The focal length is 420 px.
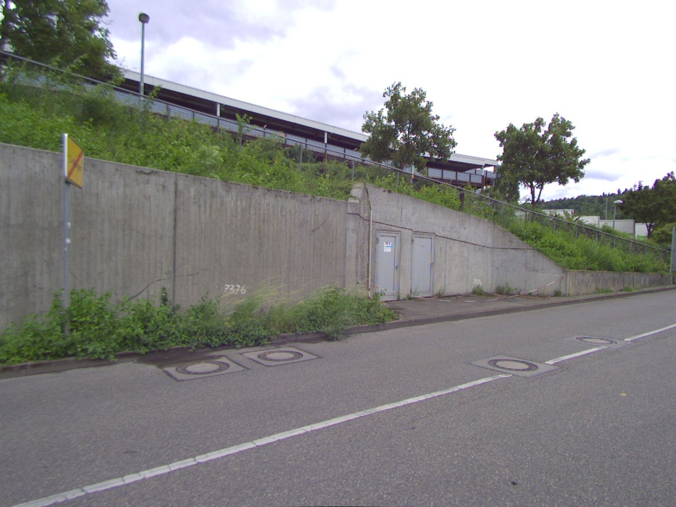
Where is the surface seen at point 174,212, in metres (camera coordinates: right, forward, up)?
(-3.06, 7.81, 0.73)

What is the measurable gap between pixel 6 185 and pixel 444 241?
11.6 metres

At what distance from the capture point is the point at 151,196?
755 centimetres

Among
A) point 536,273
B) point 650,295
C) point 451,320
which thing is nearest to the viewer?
point 451,320

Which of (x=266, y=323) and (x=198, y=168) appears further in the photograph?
(x=198, y=168)

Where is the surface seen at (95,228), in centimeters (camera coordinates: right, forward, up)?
(-408, 704, 40)

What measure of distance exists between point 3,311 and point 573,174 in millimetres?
26159

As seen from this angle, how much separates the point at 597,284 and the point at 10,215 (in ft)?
64.2

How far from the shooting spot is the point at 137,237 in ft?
24.4

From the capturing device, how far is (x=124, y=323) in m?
6.40

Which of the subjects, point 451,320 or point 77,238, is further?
point 451,320

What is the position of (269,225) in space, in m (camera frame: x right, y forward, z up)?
(-1.47, 8.94, 0.57)

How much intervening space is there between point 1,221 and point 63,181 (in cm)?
102

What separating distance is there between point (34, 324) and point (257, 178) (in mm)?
5083

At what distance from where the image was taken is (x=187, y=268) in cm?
794

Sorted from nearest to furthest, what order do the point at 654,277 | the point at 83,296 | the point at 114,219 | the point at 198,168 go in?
the point at 83,296, the point at 114,219, the point at 198,168, the point at 654,277

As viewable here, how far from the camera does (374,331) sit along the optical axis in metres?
8.73

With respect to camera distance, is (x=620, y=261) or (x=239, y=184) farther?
(x=620, y=261)

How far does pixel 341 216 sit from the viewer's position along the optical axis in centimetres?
1008

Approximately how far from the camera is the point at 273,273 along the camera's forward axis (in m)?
9.01

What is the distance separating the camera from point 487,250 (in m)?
15.7

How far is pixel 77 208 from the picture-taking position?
269 inches

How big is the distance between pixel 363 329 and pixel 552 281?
33.6 feet
